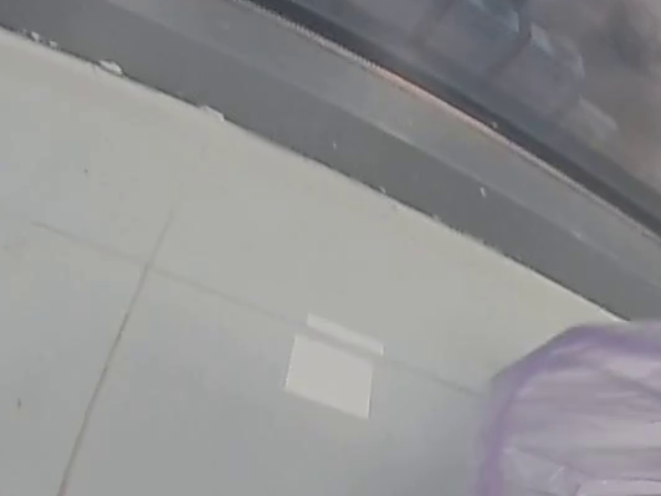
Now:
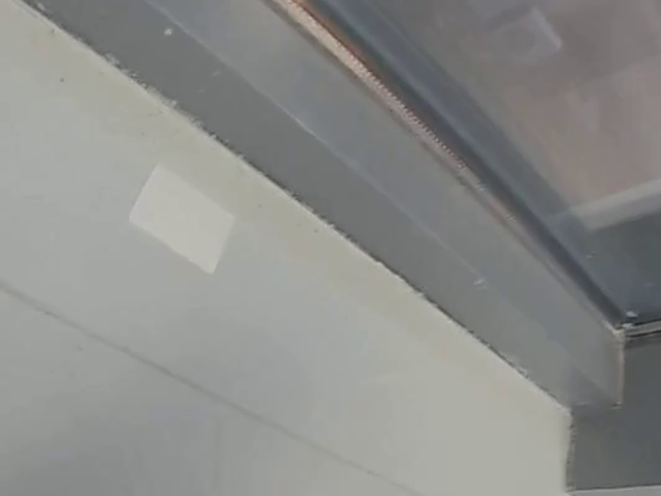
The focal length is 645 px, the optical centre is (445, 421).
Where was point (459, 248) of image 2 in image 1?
out of view
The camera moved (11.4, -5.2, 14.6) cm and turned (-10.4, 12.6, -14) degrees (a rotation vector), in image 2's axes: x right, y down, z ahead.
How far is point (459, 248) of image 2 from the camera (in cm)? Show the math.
In image 1: out of view, so can't triangulate
Estimated depth ≈ 43.7 cm
